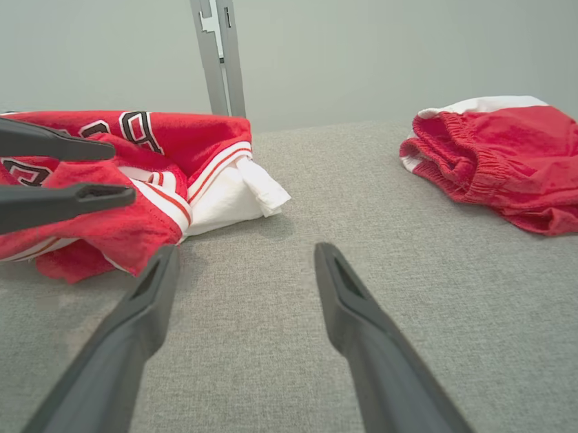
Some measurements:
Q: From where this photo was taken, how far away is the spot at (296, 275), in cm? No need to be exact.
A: 24 centimetres
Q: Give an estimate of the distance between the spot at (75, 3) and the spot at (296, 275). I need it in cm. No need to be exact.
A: 72 centimetres
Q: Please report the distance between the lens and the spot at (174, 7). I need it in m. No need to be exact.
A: 0.64 metres
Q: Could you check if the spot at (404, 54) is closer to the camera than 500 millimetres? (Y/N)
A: N
